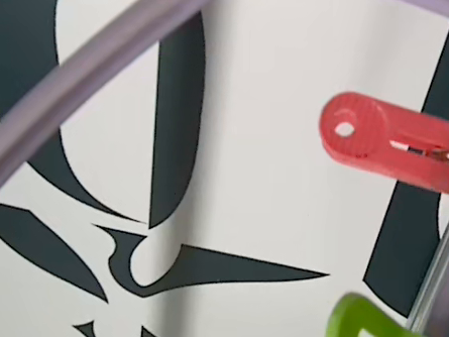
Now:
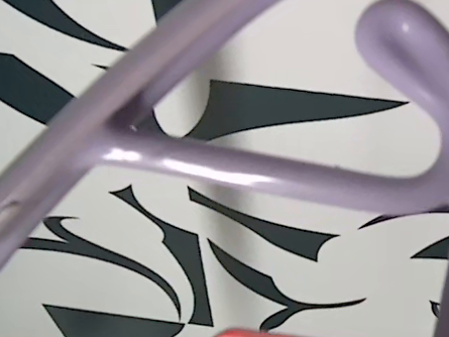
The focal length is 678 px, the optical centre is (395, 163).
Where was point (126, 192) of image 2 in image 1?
[87, 326]
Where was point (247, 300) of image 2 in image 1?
out of view
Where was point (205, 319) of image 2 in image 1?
out of view
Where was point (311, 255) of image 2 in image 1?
out of view
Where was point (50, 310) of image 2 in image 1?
out of view
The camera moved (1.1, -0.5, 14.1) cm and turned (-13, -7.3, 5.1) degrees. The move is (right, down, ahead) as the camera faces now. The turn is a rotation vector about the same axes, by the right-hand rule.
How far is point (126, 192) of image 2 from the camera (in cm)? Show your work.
In image 1: (87, 326)
Lens distortion: small, but non-square pixels can throw off triangulation
Estimated depth ~ 47.6 cm
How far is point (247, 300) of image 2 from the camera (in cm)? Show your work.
In image 1: out of view, so can't triangulate
Estimated depth ~ 58.9 cm
